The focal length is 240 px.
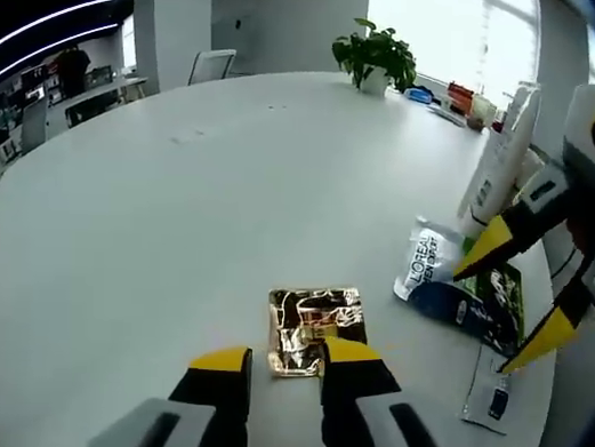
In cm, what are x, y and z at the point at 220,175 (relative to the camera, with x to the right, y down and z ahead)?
(-8.8, -5.6, 26.7)

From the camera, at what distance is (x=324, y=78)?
1.082 m

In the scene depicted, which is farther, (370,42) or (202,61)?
(202,61)

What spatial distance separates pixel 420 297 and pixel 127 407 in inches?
8.44

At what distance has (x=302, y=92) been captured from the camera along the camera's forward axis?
2.257 ft

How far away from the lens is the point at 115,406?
0.259ft

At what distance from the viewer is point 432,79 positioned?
1.733m

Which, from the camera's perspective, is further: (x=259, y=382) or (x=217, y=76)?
(x=217, y=76)

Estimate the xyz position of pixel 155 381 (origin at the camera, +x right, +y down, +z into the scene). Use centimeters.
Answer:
(-8.1, 9.2, 10.0)

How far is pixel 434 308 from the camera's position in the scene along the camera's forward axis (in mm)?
156

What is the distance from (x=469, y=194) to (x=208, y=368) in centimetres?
30.2

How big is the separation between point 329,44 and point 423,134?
226.2 centimetres

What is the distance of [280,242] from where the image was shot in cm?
19.6

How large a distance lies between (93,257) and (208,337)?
13.6 centimetres

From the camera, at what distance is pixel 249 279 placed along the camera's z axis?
0.166 m

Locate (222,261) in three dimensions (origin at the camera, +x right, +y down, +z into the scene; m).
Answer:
(-0.057, 0.029, 0.176)

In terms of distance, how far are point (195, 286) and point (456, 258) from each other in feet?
0.754

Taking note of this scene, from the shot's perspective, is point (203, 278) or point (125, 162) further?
point (125, 162)

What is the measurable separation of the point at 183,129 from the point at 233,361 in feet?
1.377

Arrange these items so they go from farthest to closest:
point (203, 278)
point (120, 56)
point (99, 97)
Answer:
point (120, 56)
point (99, 97)
point (203, 278)

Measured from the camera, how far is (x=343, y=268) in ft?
0.599

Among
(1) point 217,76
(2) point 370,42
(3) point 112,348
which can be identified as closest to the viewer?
(3) point 112,348

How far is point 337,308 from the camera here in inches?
6.11
